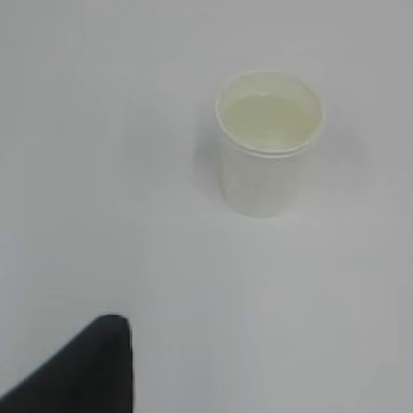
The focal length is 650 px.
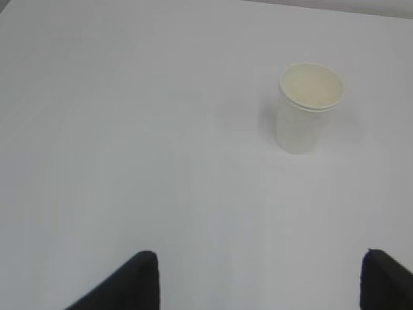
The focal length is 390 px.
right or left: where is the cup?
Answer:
right
